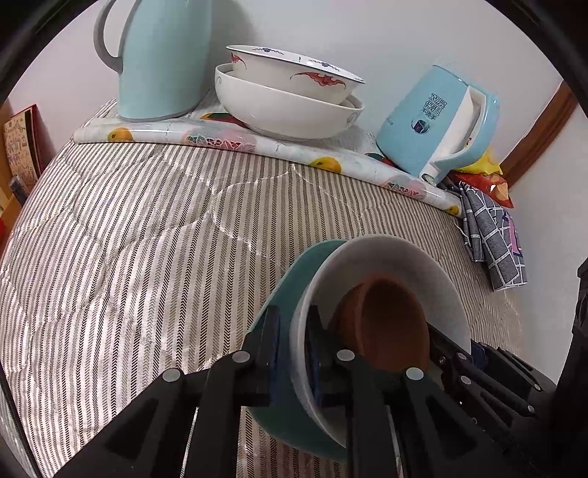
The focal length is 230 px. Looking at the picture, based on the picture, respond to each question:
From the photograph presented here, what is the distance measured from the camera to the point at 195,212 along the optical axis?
0.180 meters

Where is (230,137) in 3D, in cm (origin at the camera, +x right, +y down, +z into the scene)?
(-6.3, -12.5, 21.1)

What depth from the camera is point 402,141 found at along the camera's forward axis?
0.292m

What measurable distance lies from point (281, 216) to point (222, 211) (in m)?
0.053

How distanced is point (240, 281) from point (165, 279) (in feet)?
0.187

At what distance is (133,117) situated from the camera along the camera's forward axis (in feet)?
0.653

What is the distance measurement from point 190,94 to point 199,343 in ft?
0.980

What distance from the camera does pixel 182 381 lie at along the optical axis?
64 millimetres

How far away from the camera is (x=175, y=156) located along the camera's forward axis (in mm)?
202

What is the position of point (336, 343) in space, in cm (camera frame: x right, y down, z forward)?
(1.9, 3.6, 8.7)

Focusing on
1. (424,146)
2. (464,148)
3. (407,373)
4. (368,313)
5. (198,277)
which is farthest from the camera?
(424,146)

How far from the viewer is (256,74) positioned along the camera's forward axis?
0.573 ft

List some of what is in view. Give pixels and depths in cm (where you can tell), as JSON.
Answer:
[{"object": "teal plate", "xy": [290, 279], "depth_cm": 13.1}, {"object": "white bowl", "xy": [386, 257], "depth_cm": 13.3}, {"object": "striped quilt", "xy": [128, 239], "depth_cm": 14.9}, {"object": "light-blue thermos jug", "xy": [158, 59]}, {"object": "blue electric kettle", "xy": [437, 121], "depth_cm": 23.7}, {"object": "brown bowl", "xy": [389, 320], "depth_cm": 12.7}]

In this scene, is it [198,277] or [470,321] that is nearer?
[198,277]

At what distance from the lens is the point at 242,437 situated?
11.1 cm

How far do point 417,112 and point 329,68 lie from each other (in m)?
0.151

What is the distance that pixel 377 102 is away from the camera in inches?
13.44

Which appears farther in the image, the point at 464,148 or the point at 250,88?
the point at 464,148
